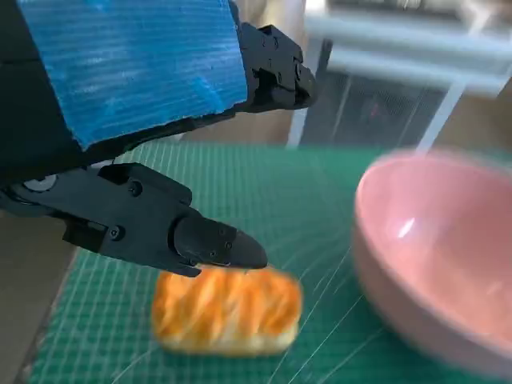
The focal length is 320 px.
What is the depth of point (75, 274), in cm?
26.7
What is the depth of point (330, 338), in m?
0.251
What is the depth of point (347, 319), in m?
0.264
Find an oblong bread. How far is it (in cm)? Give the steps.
Pixel: (226, 310)
Endpoints: (151, 311), (301, 313)
Size in pixels = sqrt((301 - 151)^2 + (313 - 311)^2) = 150 px
True size: about 10.6 cm
Depth = focal length * true size / size in pixels = 320 * 10.6 / 150 = 22.6 cm
